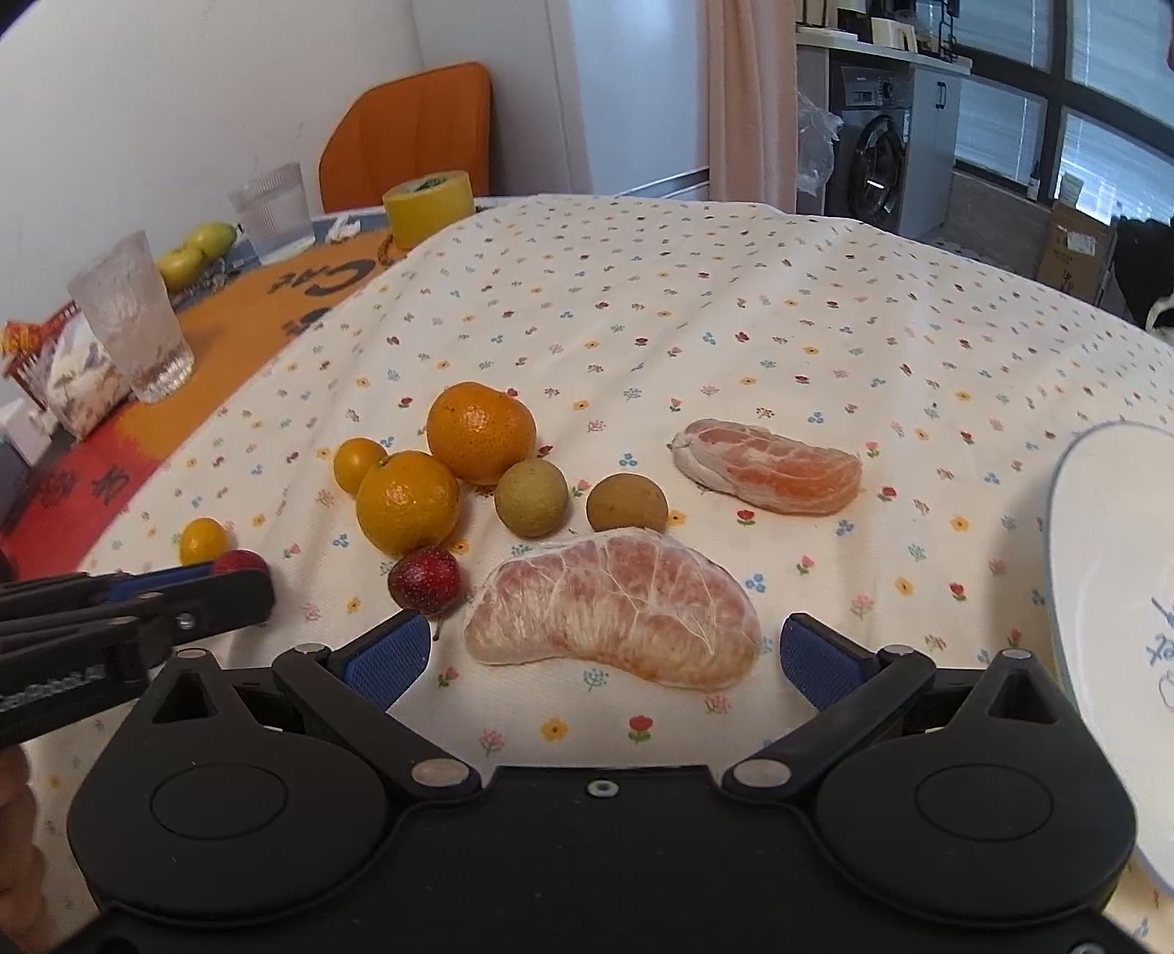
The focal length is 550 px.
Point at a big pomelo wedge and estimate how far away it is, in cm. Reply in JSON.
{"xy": [617, 610], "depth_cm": 16.0}
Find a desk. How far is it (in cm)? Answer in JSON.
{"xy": [734, 294], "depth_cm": 29.3}
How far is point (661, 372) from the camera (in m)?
0.251
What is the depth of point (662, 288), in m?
0.319
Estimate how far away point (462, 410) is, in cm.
19.8
